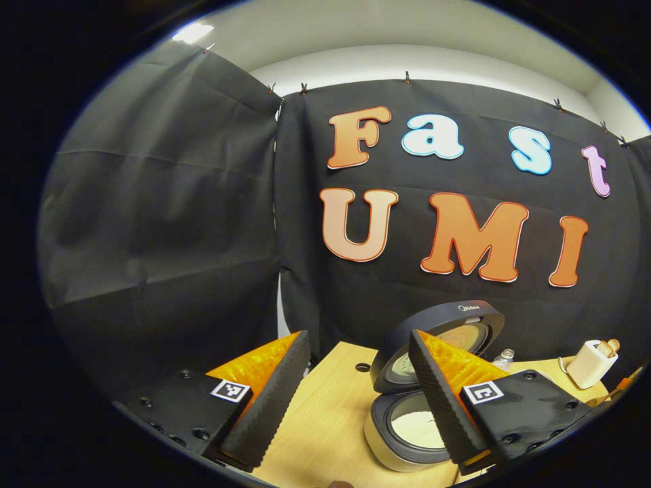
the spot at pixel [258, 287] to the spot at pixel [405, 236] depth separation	16.9 cm
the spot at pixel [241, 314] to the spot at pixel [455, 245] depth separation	16.4 cm
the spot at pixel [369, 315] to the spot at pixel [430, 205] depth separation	17.7 cm
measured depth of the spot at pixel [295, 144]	97.8 cm
